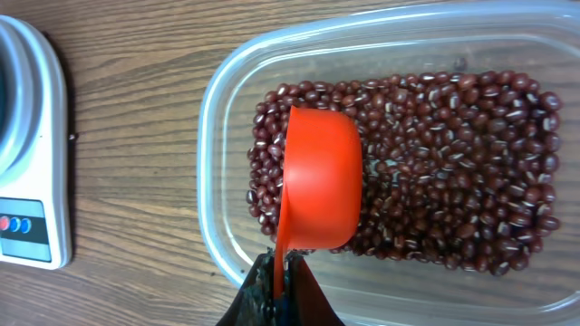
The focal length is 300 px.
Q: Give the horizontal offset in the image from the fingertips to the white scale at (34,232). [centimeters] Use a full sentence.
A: The lateral move that lines the hand up with the white scale at (34,232) is 21.8 centimeters to the left.
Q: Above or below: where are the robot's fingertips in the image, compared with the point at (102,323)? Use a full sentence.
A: The robot's fingertips appear above the point at (102,323) in the image.
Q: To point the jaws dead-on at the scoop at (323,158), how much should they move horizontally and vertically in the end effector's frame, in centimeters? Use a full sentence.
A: In gripper coordinates, pointing the fingers straight at the scoop at (323,158) calls for a shift of 1.3 centimeters to the right and 2.6 centimeters up.
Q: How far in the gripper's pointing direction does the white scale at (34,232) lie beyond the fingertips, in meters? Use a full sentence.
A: The forward offset of the white scale at (34,232) from the gripper's fingertips along the tool axis is 0.129 meters.
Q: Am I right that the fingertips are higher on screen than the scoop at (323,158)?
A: No.
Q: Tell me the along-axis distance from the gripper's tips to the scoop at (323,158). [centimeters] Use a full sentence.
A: In the pointing direction, the distance still to close between the jaws and the scoop at (323,158) is 2.9 centimeters.
